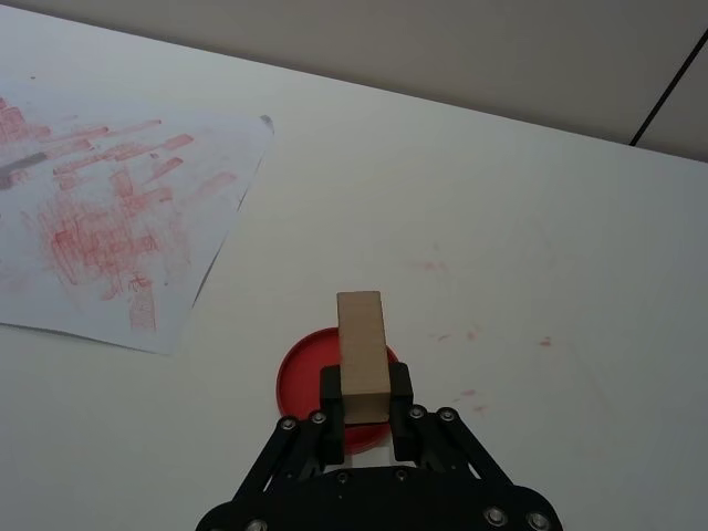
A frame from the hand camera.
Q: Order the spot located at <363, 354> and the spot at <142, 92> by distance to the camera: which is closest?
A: spot located at <363, 354>
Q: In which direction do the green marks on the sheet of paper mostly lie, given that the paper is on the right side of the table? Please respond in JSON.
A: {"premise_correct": false, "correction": "The paper is on the left side of the view, and its marks are mostly red rather than green."}
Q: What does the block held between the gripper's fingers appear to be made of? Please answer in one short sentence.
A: The block appears to be made of wood.
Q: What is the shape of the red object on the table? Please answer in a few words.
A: Round, like a disc.
